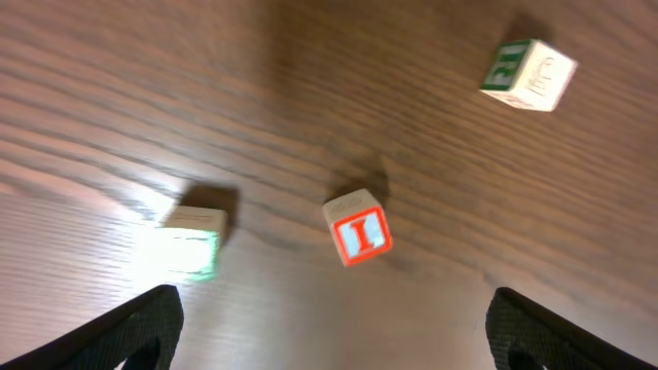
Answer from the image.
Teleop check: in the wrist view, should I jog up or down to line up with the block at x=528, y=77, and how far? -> Up: 4.5 cm
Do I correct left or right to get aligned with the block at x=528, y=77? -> Right
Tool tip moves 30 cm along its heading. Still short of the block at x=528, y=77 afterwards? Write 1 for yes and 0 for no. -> 0
